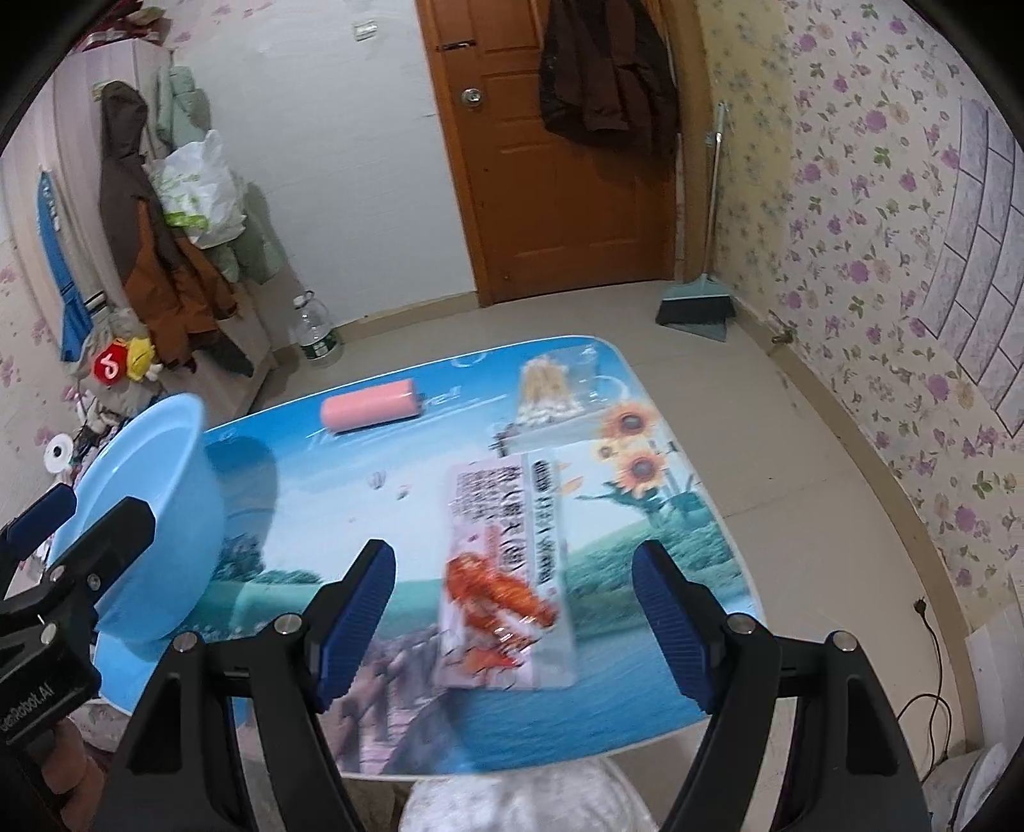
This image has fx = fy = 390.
Query: If the camera may only move in a straight line, which of the snack packet at pixel column 506, row 628 or the pink roller is the longer trip to bump? Answer in JSON.
Result: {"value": "the pink roller"}
Query: Using the usual image convention with the origin at the top-left corner, which has a smaller row index: the pink roller or the snack packet at pixel column 506, row 628? Answer in JSON.
Result: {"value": "the pink roller"}
